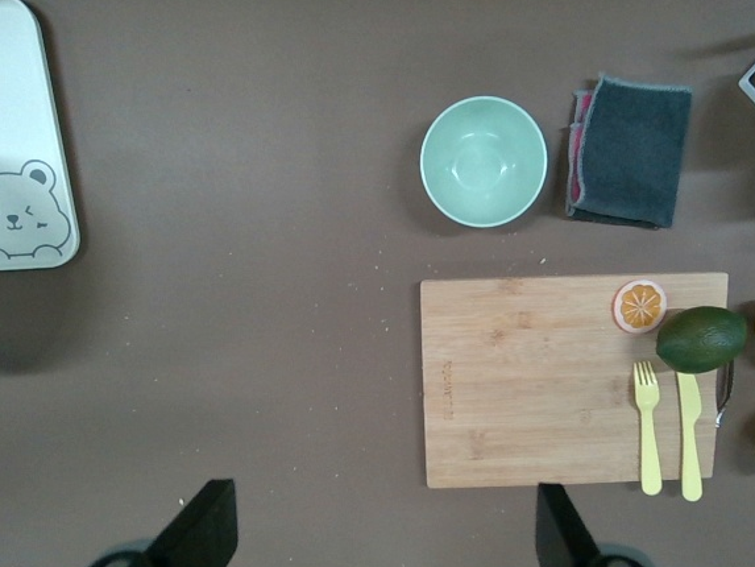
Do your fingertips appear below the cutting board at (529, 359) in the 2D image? yes
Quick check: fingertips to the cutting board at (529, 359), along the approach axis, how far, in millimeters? about 386 mm
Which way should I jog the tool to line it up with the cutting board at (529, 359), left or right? right
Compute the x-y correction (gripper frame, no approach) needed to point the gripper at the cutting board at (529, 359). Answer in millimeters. right by 127 mm / down by 39 mm
